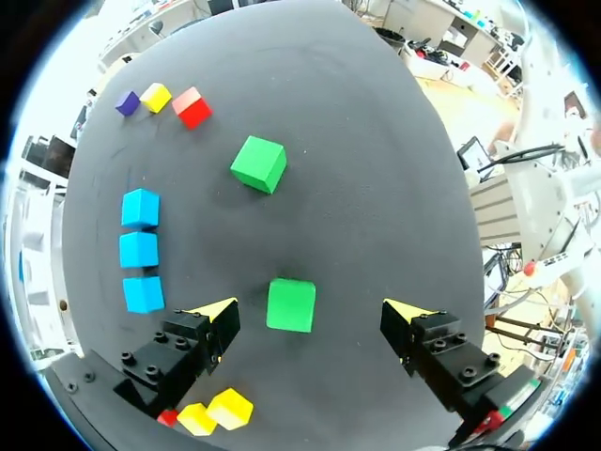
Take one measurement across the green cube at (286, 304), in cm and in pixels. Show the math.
True size ≈ 3.1 cm
Opposite edges: (266, 303), (315, 307)
Size in the image = √((315 − 266)² + (307 − 303)²) = 49 px
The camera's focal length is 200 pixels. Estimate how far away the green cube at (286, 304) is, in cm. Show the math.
Distance from the camera = focal length × true size / size in the image = 200 × 3.1 / 49 = 12.7 cm
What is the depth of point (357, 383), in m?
0.136
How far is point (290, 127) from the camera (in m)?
0.166
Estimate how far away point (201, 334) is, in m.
0.060
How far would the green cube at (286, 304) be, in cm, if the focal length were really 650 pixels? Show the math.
Distance from the camera = focal length × true size / size in the image = 650 × 3.1 / 49 = 41.1 cm
